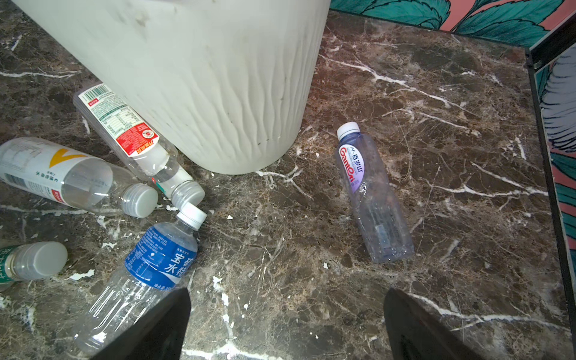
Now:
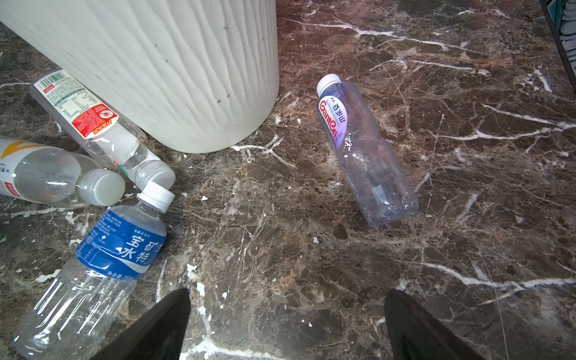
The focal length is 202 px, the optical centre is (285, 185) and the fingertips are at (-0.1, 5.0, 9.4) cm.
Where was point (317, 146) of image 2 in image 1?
[332, 181]
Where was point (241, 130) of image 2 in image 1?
[267, 160]
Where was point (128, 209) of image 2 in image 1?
[171, 228]
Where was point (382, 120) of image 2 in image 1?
[389, 165]
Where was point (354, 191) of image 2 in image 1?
[361, 227]
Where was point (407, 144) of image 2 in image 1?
[407, 189]
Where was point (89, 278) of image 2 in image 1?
[139, 289]
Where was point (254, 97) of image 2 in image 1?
[286, 137]
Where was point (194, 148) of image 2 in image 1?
[223, 170]
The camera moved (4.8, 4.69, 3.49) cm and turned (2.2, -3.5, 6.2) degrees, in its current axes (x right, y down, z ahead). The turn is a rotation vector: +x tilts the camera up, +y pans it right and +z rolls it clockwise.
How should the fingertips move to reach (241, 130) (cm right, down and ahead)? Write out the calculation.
Same point in image 1: (267, 160)
Lens distortion: small
Without the rotation = (267, 160) rotated by (-2.2, 3.5, -6.2) degrees = (277, 169)
Parallax in y = 169 - 130 = 39 px
Pixels from centre = 169 - 185 = -16 px
Depth = (focal length × move down - pixels from centre × move ahead) / parallax = (202 × 4.69 - (-16) × 3.49) / 39 = (947.38 - (-55.84)) / 39 = 1003.22 / 39 = 25.7 cm
Right of the camera ≈ -5.6 cm
Down from the camera ≈ -6.5 cm
From the fingertips = (right, down, depth) - fingertips = (-5.6, -6.5, 25.7) - (-0.1, 5.0, 9.4) = (-5.5, -11.5, 16.3) cm
Between the fingers? no
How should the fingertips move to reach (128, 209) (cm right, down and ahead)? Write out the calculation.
Same point in image 1: (171, 228)
Lens distortion: small
Without the rotation = (171, 228) rotated by (-2.2, 3.5, -6.2) degrees = (191, 246)
Parallax in x = 191 - 128 = 63 px
Pixels from centre = 191 - 285 = -94 px
Depth = (focal length × move right - pixels from centre × move ahead) / parallax = (202 × 4.8 - (-94) × 3.49) / 63 = (969.6 - (-328.06)) / 63 = 1297.66 / 63 = 20.6 cm
Right of the camera ≈ -16.0 cm
Down from the camera ≈ 2.2 cm
From the fingertips = (right, down, depth) - fingertips = (-16.0, 2.2, 20.6) - (-0.1, 5.0, 9.4) = (-15.9, -2.8, 11.2) cm
Between the fingers? no
